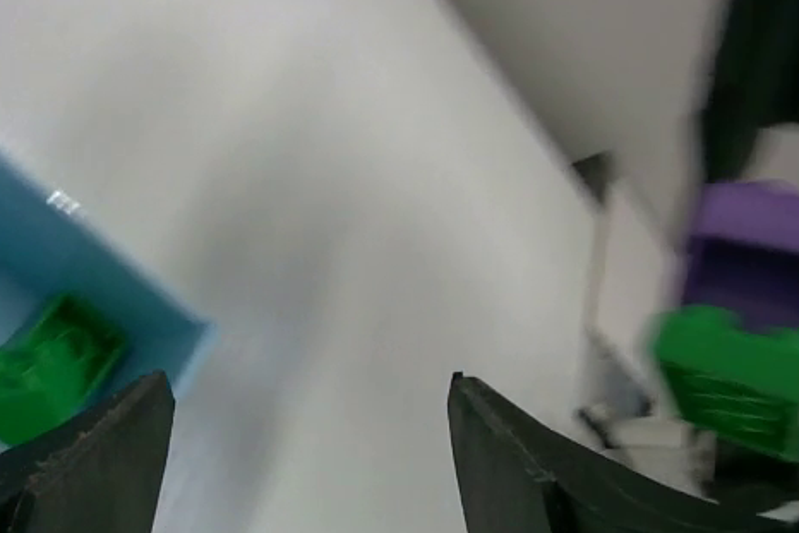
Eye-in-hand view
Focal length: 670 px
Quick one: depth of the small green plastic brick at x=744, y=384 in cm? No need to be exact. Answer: Depth: 13 cm.
